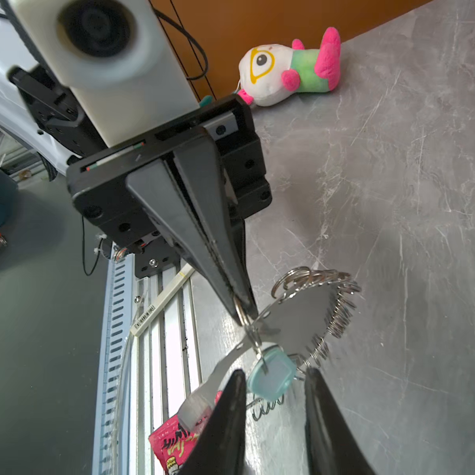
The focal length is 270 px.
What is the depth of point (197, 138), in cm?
12.9
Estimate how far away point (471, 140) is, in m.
0.369
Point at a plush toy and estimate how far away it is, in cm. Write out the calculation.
Position in the image: (280, 70)
Opposite edges: (239, 83), (339, 56)
Size in pixels = √((339 − 239)² + (83 − 56)²) = 104 px
Actual size ≈ 17.7 cm
Depth = focal length × actual size ÷ size in pixels = 270 × 17.7 ÷ 104 = 46.0 cm
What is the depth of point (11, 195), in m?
0.575
